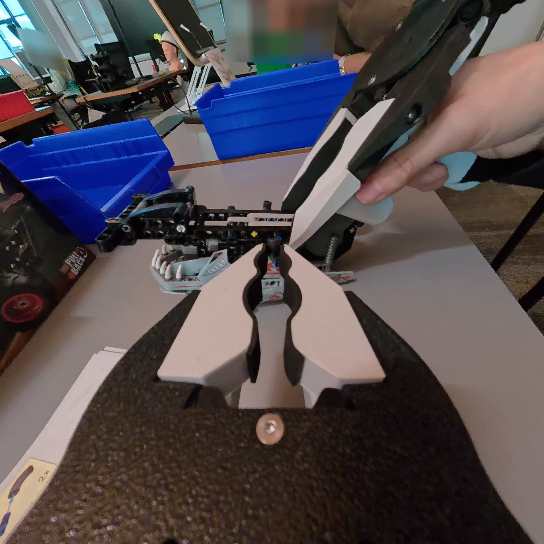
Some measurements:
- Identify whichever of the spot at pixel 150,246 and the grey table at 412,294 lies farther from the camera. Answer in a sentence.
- The spot at pixel 150,246 is farther.
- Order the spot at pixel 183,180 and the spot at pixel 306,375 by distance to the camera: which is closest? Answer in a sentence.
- That would be the spot at pixel 306,375.
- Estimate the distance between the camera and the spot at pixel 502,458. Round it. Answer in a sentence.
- I'd estimate 0.12 m.
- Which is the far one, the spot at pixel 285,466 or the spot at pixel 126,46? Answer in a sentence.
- The farther one is the spot at pixel 126,46.
